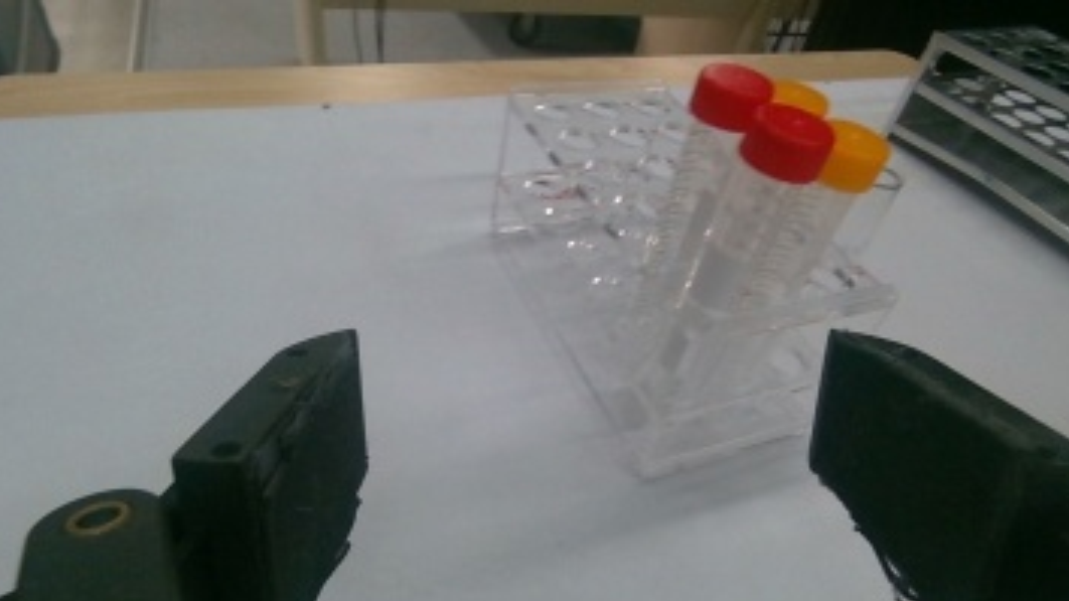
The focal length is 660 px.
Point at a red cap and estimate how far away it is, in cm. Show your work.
Position in the image: (732, 89)
Endpoints: (695, 85), (755, 105)
Size in the image = √((755 − 695)² + (105 − 85)²) = 63 px
Physical size ≈ 1.7 cm
Distance from the camera = focal length × physical size ÷ size in the image = 660 × 1.7 ÷ 63 = 17.8 cm
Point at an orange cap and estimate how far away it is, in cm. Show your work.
Position in the image: (862, 149)
Endpoints: (832, 154), (883, 162)
Size in the image = √((883 − 832)² + (162 − 154)²) = 52 px
Physical size ≈ 1.3 cm
Distance from the camera = focal length × physical size ÷ size in the image = 660 × 1.3 ÷ 52 = 16.5 cm
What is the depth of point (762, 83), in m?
0.177
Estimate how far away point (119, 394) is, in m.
0.231
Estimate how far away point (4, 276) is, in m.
0.264
